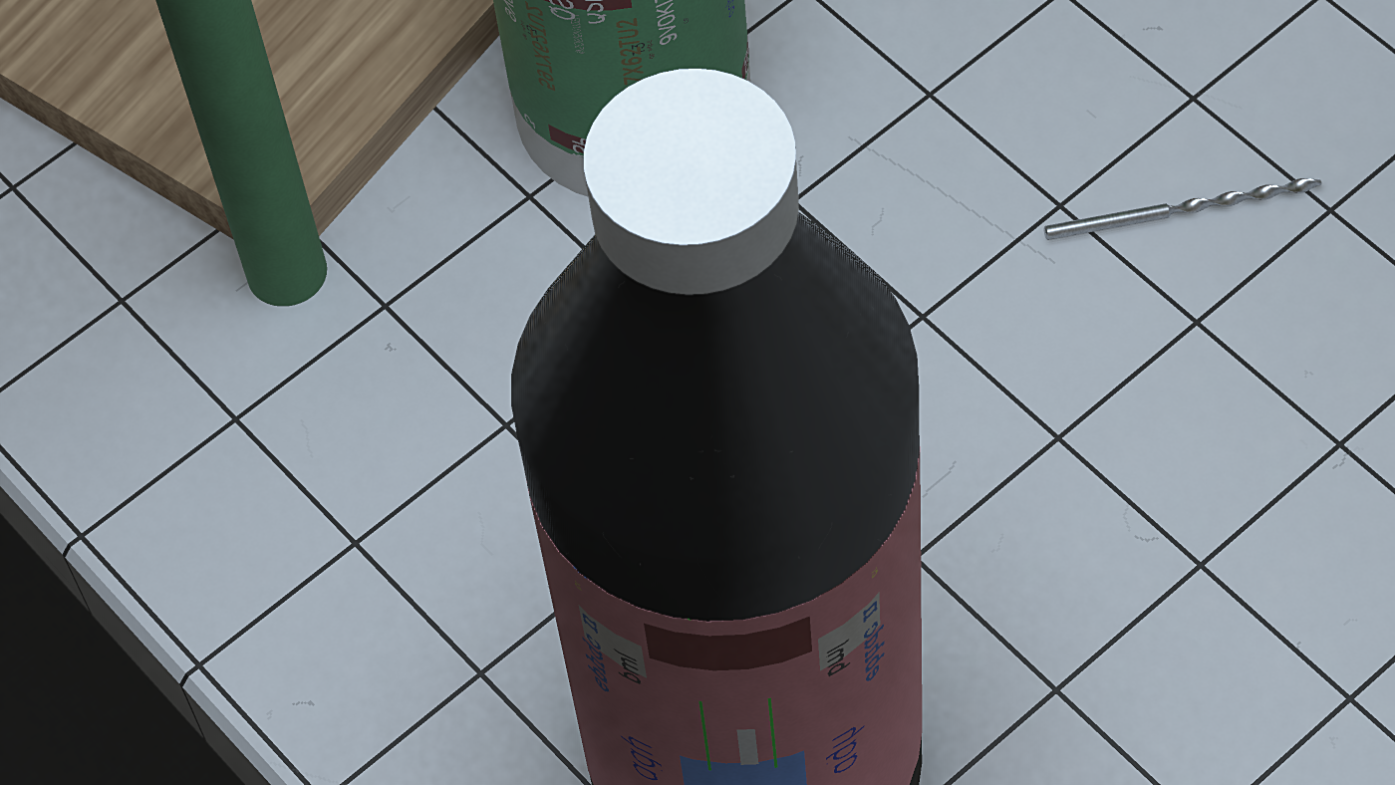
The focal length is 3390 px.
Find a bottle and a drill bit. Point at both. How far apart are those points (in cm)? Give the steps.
Bottle: pixel (724, 461), depth ~ 50.5 cm
Drill bit: pixel (1170, 209), depth ~ 70.9 cm
Difference in the image plane ~ 10.6 cm
Depth difference = 70.9 - 50.5 = 20.4 cm
Distance = sqrt(difference in the image plane**2 + depth difference**2) = sqrt(10.6**2 + 20.4**2) = 23.0 cm
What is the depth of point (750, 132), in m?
0.479
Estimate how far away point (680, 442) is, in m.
0.503
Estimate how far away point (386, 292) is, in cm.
71.3
